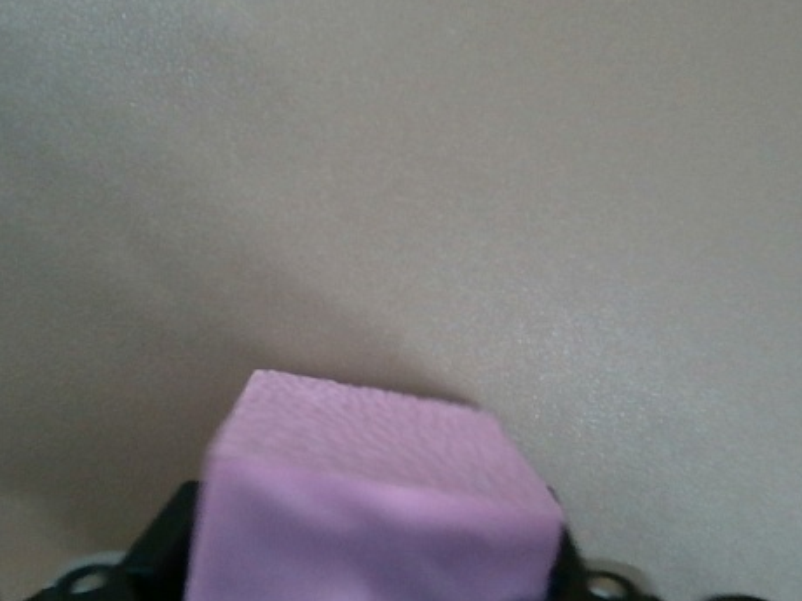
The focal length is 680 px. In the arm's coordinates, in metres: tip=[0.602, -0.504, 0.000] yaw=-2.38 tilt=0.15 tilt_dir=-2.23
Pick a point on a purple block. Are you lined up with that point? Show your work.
Purple block: at (375, 546)
Going straight down, the gripper lands at: (367, 534)
Gap right in the picture ≈ -0.003 m
Gap up in the picture ≈ 0.023 m
Picture right, in the arm's axes = (cos(yaw), sin(yaw)) = (cos(-2.38), sin(-2.38)) = (-0.724, -0.690)
Picture up, in the arm's axes = (-sin(yaw), cos(yaw)) = (0.690, -0.724)
Move = gap right × picture right + gap up × picture up = -0.003 × (-0.724, -0.690) + 0.023 × (0.690, -0.724) = (0.018, -0.015) m
New position = tip + move = (0.602, -0.504) + (0.018, -0.015) = (0.620, -0.519) m
Length of the move = √(0.018² + (-0.015)²) = 0.023 m
Lined up (within 0.02 m)? 0.023 ≥ 0.02, so no
